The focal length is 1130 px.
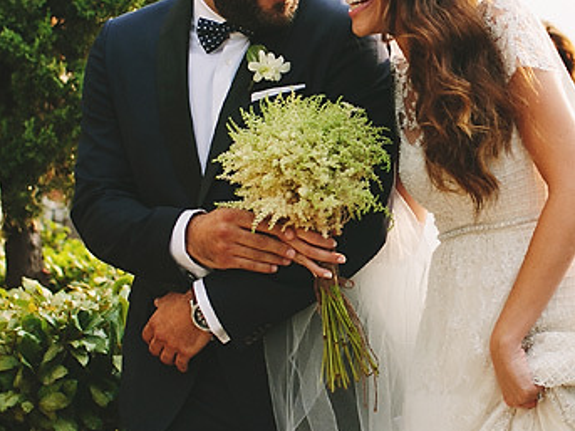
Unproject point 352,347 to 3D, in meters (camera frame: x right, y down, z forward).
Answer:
(0.17, 0.34, 2.97)

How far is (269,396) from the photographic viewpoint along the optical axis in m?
3.01

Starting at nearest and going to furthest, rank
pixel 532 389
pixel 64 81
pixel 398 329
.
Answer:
pixel 532 389, pixel 398 329, pixel 64 81

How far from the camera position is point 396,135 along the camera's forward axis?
3033mm

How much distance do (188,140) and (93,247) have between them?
0.38 metres

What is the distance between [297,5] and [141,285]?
0.87 metres

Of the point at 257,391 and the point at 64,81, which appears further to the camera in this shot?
the point at 64,81

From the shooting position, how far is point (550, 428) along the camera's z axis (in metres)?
2.72

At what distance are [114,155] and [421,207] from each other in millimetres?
871

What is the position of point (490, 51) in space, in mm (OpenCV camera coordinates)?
(501, -408, 2758)

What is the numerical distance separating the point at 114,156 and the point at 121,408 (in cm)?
67

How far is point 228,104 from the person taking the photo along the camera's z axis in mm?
2998

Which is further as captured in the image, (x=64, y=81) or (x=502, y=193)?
(x=64, y=81)

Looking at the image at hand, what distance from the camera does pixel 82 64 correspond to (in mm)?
5600

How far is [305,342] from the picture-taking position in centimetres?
302

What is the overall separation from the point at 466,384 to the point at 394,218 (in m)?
0.64

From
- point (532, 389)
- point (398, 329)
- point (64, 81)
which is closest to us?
point (532, 389)

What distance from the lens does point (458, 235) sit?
2.96 meters

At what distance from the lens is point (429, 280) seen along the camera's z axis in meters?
3.03

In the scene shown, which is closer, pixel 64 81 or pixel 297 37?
pixel 297 37

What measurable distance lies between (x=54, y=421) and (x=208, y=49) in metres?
1.43

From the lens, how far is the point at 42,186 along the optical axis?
569cm

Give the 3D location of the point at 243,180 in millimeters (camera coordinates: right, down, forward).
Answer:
(-100, -84, 2728)
